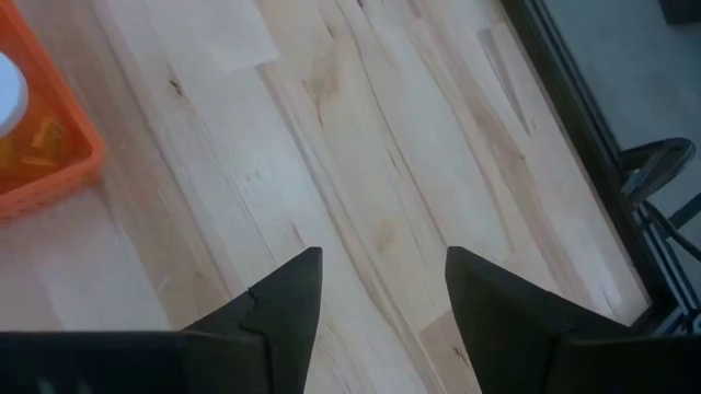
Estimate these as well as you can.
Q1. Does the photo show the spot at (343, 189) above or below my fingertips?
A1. Above.

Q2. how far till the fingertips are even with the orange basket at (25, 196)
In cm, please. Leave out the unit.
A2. 3.6

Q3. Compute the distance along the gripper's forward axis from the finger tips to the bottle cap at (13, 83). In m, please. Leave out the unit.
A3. 0.046

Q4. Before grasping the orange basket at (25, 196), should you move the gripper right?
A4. No.

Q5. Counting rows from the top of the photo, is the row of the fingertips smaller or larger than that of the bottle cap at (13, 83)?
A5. Larger.

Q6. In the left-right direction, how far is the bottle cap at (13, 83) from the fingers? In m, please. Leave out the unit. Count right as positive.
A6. -0.141

